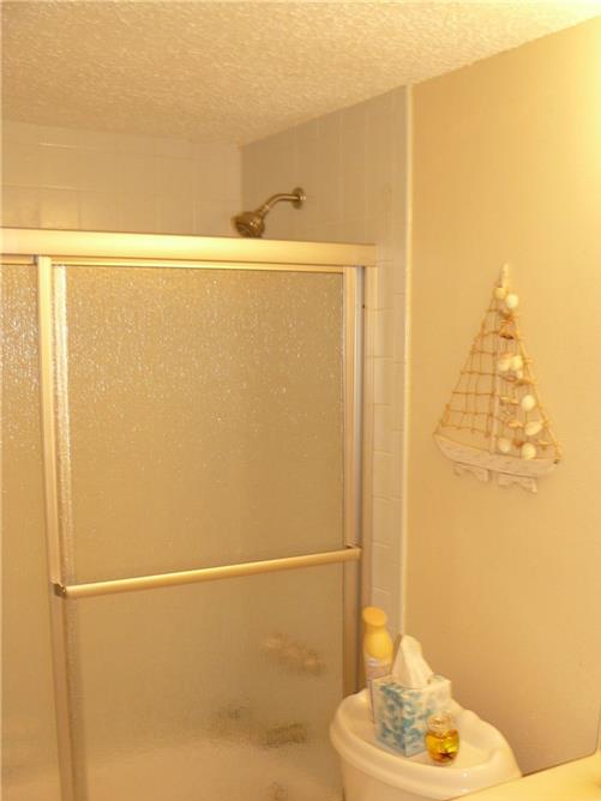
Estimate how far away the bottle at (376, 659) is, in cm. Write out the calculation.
Edges: (373, 605), (373, 713)
Actual size ≈ 22.8 cm
Apparent size = 713 - 605 = 108 px
Focal length ≈ 960 px
Depth = focal length · actual size / apparent size = 960 · 22.8 / 108 = 202.7 cm
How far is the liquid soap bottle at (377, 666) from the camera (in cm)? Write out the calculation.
Edges: (373, 606), (373, 714)
Actual size ≈ 22.9 cm
Apparent size = 714 - 606 = 108 px
Depth = focal length · actual size / apparent size = 960 · 22.9 / 108 = 203.6 cm
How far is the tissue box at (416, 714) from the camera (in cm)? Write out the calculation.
Edges: (372, 711), (453, 711)
Actual size ≈ 16.5 cm
Apparent size = 453 - 372 = 81 px
Depth = focal length · actual size / apparent size = 960 · 16.5 / 81 = 195.6 cm
